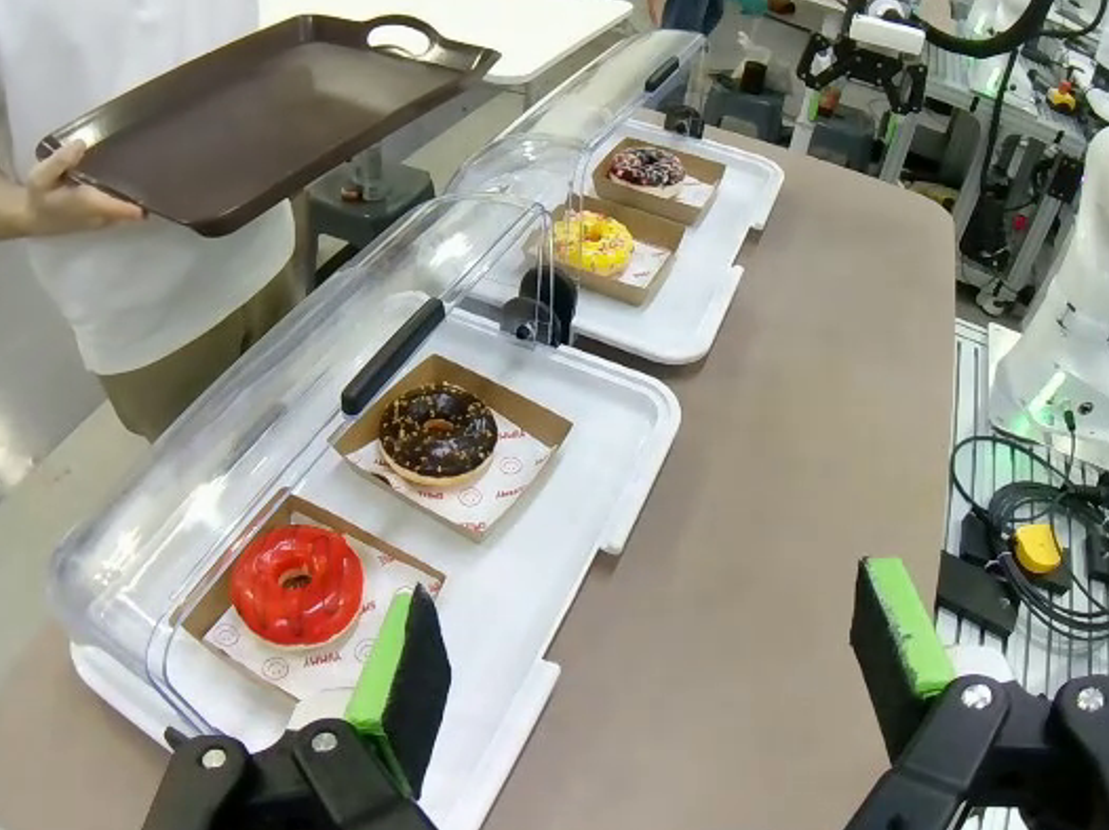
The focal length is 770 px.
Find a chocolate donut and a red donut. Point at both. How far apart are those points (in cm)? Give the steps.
Chocolate donut: pixel (439, 435), depth ≈ 57.9 cm
Red donut: pixel (298, 576), depth ≈ 47.3 cm
Gap in the image plane ≈ 11.8 cm
Depth gap = 57.9 - 47.3 = 10.6 cm
Distance = √(gap in the image plane² + depth gap²) = √(11.8² + 10.6²) = 15.9 cm
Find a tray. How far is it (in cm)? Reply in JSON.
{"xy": [509, 588], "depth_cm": 51.8}
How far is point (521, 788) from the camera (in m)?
0.423
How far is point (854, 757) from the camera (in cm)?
45.4
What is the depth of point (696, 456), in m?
0.636
